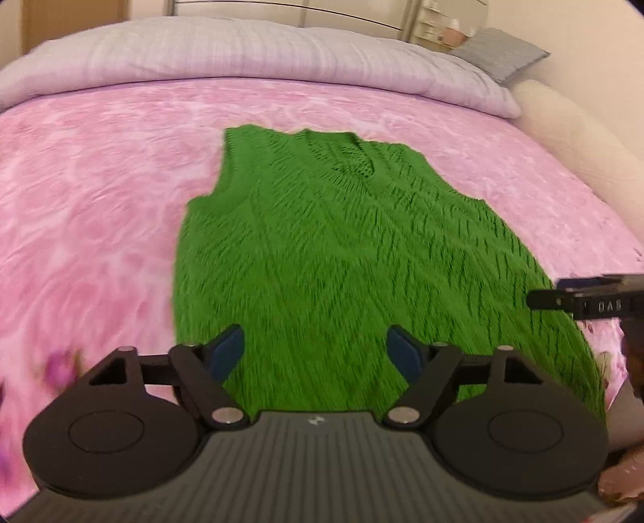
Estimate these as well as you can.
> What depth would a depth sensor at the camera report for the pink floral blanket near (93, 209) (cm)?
24.6 cm
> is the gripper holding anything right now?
no, jaws open and empty
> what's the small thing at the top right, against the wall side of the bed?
It's a grey pillow.
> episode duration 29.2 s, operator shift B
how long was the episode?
29.2 s
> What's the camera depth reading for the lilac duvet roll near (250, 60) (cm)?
59.1 cm
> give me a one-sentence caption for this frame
A green knitted sleeveless vest lies spread out on a pink floral bed in front of an open black gripper.
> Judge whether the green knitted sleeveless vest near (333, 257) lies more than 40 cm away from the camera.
no
